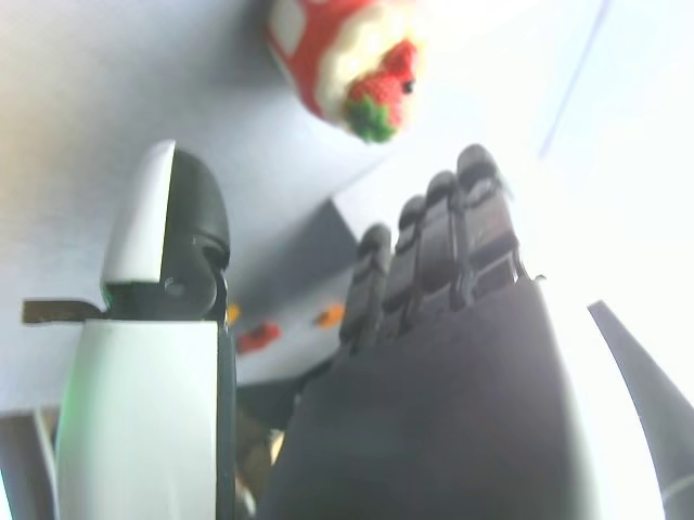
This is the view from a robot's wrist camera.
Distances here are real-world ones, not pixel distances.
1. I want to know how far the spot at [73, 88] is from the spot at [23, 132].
approx. 2.8 centimetres
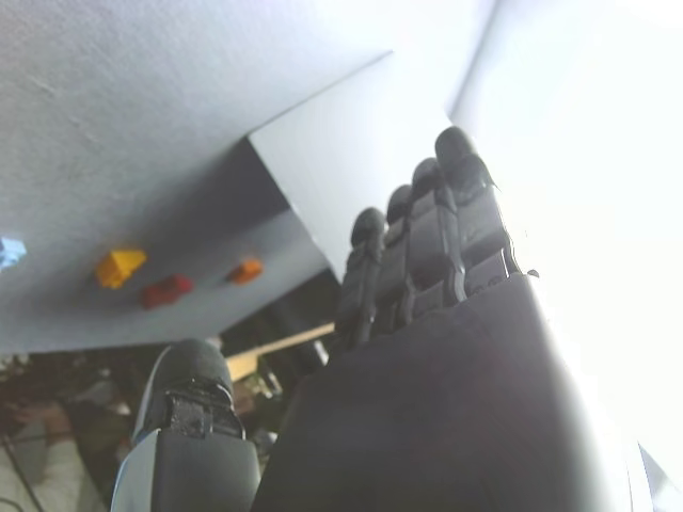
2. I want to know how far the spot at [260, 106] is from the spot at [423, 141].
approx. 12.4 centimetres
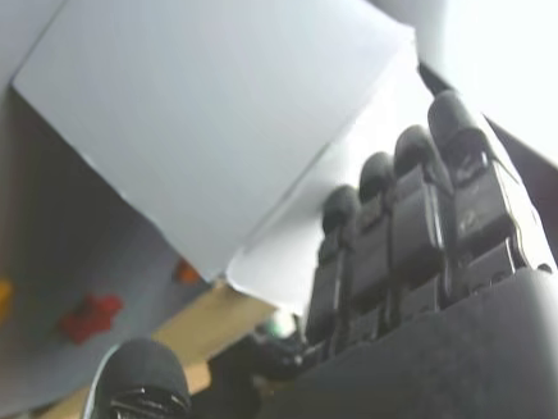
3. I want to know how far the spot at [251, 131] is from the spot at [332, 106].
approx. 3.8 centimetres
